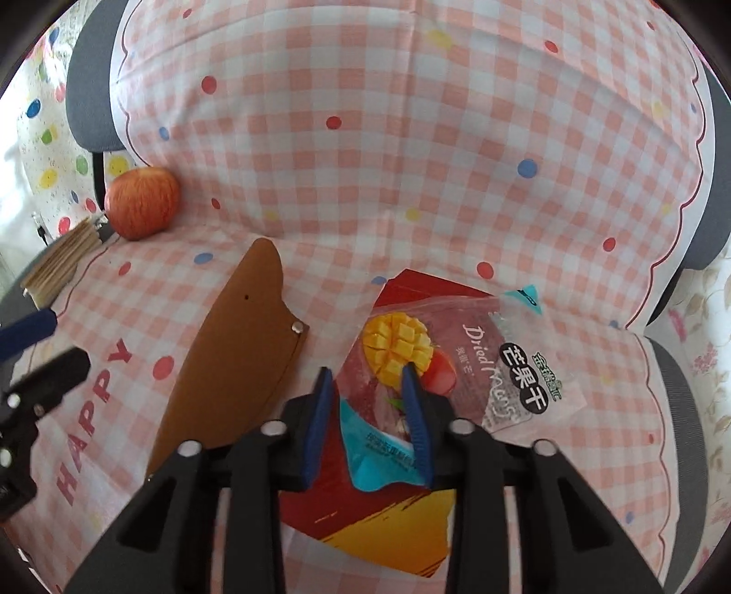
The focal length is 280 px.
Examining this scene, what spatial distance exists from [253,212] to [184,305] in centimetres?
9.8

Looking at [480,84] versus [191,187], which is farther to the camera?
[191,187]

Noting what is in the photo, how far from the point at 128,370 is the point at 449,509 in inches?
6.81

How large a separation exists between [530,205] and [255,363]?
0.672ft

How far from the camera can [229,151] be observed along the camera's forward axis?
168mm

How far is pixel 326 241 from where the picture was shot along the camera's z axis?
22.0 cm

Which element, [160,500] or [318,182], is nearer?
[160,500]

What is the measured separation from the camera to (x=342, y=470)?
0.10 m

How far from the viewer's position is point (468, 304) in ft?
0.54

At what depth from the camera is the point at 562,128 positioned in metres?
0.12

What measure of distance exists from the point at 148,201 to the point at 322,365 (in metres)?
0.21

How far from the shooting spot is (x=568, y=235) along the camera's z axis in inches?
7.00

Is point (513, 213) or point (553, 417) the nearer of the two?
point (553, 417)

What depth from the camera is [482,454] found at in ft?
0.20

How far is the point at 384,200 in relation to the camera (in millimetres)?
196

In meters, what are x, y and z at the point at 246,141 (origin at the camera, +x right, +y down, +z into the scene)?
(-0.082, -0.116, 0.158)

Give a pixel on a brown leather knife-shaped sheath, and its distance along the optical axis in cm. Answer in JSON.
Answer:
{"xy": [229, 361], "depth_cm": 11.6}

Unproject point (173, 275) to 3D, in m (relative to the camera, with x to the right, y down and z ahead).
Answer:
(-0.135, -0.023, 0.165)
